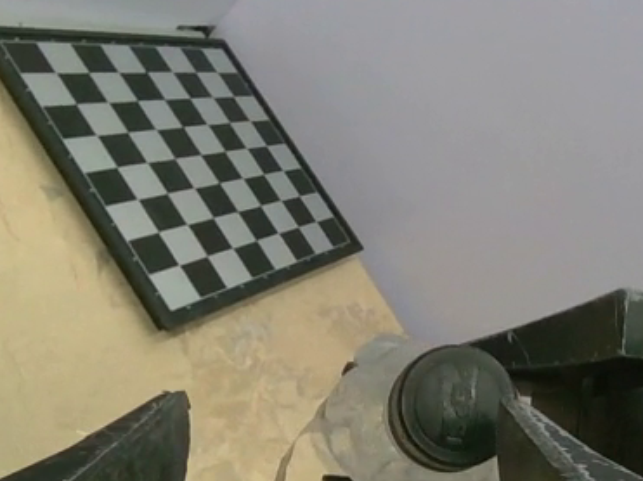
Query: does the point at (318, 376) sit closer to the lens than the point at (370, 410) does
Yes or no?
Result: No.
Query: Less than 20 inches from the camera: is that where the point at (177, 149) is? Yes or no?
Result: No.
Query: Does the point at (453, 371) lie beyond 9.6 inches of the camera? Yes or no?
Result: No.
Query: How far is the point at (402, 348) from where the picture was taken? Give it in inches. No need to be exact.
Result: 7 inches.
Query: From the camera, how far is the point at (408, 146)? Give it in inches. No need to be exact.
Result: 31 inches.
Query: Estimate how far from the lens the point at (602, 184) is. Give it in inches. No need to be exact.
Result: 27 inches.
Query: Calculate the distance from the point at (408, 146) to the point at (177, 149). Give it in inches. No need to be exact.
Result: 10 inches.
